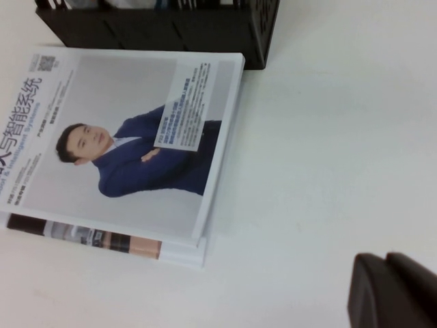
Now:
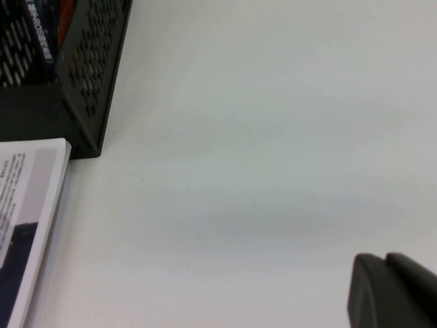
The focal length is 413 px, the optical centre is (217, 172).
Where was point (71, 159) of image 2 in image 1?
[243, 70]
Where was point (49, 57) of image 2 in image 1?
out of view
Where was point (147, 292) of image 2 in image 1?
[300, 183]
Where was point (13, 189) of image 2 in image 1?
[202, 92]
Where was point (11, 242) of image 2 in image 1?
[202, 133]
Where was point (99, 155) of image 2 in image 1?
[264, 68]
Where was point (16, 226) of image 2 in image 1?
[205, 122]
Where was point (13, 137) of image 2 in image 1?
[202, 49]
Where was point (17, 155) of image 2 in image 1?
[204, 64]
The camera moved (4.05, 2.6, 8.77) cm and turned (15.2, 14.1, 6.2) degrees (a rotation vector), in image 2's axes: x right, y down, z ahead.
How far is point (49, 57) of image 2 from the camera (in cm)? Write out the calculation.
Same point in image 1: out of view, so can't triangulate
Depth by eye ≈ 34.3 cm
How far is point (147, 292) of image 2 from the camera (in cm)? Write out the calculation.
Same point in image 1: (300, 183)
Lens distortion: small
Without the rotation = (300, 183) rotated by (-15.2, -14.1, -6.2) degrees = (205, 291)
Shift in x = 205 − 147 = 58 px
Pixels from centre = 205 − 217 = -12 px
Depth = (focal length × move right − pixels from centre × move ahead) / shift = (413 × 4.05 − (-12) × 8.77) / 58 = (1672.65 − (-105.24)) / 58 = 1777.89 / 58 = 30.7 cm
